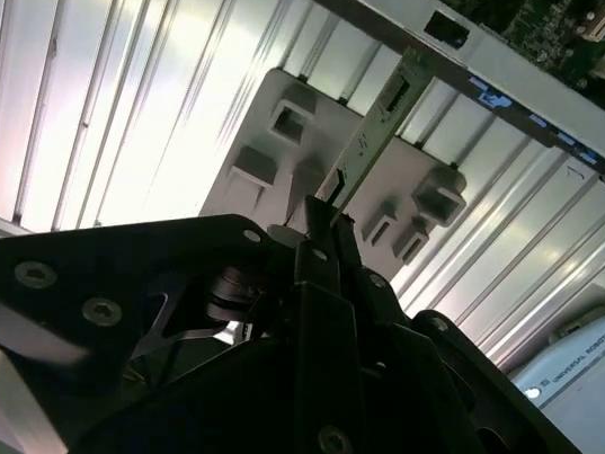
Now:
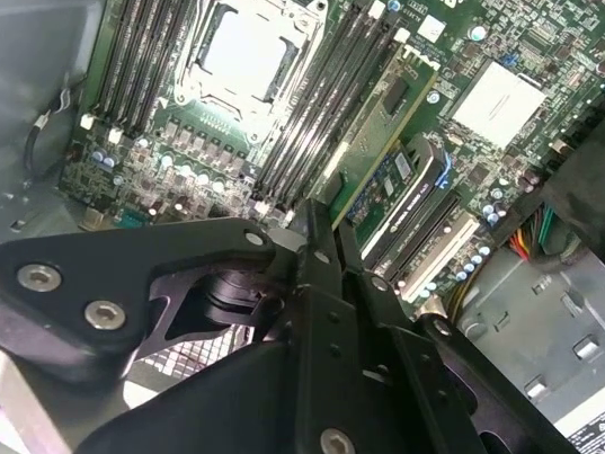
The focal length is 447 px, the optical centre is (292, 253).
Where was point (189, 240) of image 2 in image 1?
on the gripper
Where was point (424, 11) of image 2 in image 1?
out of view
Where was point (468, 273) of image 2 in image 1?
out of view
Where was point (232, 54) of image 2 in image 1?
out of view
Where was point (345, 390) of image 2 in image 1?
on the gripper
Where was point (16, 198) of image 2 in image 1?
out of view
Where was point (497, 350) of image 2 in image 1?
out of view
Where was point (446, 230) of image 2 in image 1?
out of view
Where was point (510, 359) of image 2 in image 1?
out of view
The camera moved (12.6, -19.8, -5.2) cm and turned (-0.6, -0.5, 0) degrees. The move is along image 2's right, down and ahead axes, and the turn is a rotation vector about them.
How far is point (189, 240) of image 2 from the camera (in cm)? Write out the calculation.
Same point in image 1: it moves with the camera, so can't triangulate
Depth by eye ≈ 9.9 cm
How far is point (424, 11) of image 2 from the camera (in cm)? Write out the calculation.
Same point in image 1: out of view, so can't triangulate
Depth by eye ≈ 26.9 cm
